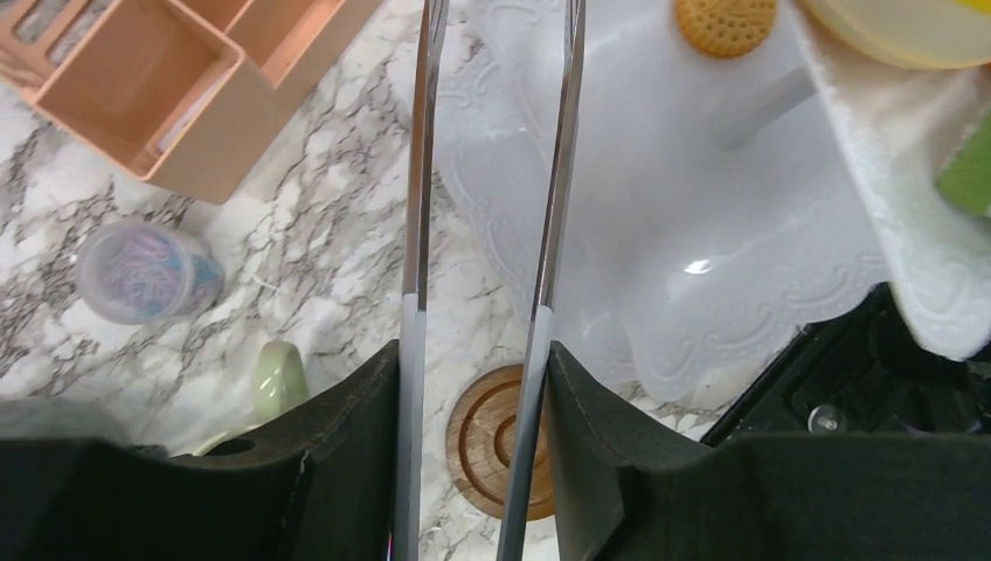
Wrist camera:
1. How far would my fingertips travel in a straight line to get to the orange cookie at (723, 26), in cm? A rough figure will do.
19 centimeters
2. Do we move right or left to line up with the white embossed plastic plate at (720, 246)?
right
